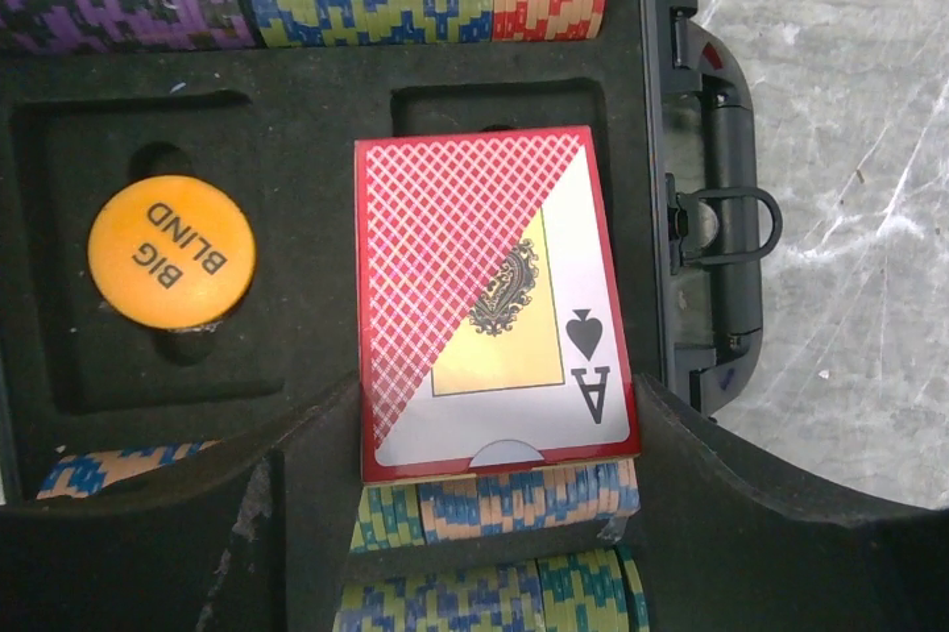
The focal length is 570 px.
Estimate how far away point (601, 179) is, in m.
0.188
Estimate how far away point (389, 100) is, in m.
0.172
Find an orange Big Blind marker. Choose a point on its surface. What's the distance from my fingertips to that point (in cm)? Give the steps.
Where the fingertips would meet: pixel (500, 385), depth ≈ 14.9 cm
Orange Big Blind marker: pixel (173, 246), depth ≈ 18.0 cm
Forward = object depth − fingertip depth = 18.0 − 14.9 = 3.1 cm
Right of the fingertips ≈ -10.5 cm
Down from the fingertips ≈ -4.0 cm
Total distance = √(forward² + right² + down²) = √(3.1² + (-10.5)² + (-4.0)²) = 11.7 cm
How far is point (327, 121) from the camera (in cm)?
17.0
